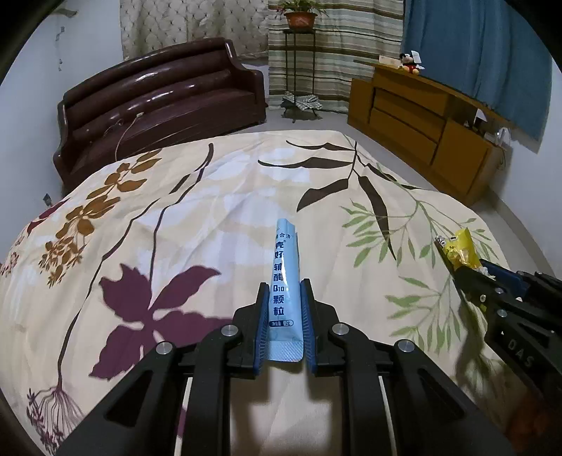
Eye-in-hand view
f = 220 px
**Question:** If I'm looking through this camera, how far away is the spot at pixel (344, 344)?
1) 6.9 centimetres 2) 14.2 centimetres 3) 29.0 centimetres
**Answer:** 1) 6.9 centimetres

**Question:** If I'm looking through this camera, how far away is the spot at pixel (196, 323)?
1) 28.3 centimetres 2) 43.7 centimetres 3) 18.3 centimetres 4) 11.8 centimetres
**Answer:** 4) 11.8 centimetres

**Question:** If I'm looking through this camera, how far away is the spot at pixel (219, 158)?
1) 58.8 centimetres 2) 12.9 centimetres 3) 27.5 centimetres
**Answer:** 3) 27.5 centimetres

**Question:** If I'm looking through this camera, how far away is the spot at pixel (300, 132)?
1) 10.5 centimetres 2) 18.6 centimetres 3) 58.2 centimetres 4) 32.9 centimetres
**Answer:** 4) 32.9 centimetres

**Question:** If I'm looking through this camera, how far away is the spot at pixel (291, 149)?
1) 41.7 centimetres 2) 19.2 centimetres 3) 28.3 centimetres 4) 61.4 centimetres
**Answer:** 3) 28.3 centimetres

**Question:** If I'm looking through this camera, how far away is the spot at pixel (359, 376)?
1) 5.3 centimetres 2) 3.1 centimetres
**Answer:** 1) 5.3 centimetres

